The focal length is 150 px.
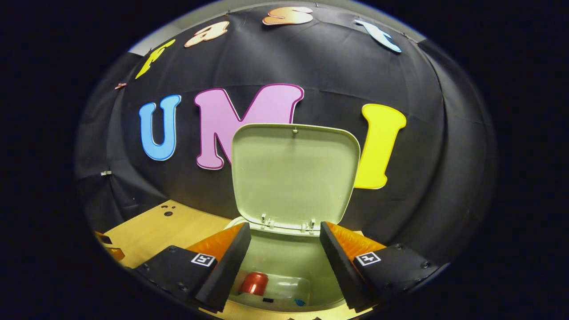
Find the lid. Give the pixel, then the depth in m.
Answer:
(296, 171), 0.197 m

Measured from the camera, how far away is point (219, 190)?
1.622 ft

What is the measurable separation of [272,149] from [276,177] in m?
0.046

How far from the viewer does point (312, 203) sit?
20.8cm

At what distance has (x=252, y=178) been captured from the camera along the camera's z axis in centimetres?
20.9

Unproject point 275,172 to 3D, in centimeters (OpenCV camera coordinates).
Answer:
(-1.2, 1.1, 20.1)

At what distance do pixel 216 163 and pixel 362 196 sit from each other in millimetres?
495

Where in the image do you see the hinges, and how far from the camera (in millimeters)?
[312, 224], 216 millimeters

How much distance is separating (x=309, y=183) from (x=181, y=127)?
0.484 meters

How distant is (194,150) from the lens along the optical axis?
426 mm

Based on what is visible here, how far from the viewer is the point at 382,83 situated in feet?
0.892

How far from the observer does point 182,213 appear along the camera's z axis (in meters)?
0.582

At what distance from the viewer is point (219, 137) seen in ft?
1.287

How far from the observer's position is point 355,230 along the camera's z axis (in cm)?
52.1

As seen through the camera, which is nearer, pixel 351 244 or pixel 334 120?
pixel 351 244

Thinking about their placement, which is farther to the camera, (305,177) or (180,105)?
(180,105)

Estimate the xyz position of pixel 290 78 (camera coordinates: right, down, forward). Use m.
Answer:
(0.018, -0.263, 0.313)

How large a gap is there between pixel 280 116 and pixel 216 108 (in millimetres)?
197

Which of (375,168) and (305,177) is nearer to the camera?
(305,177)

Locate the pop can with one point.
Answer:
(254, 283)
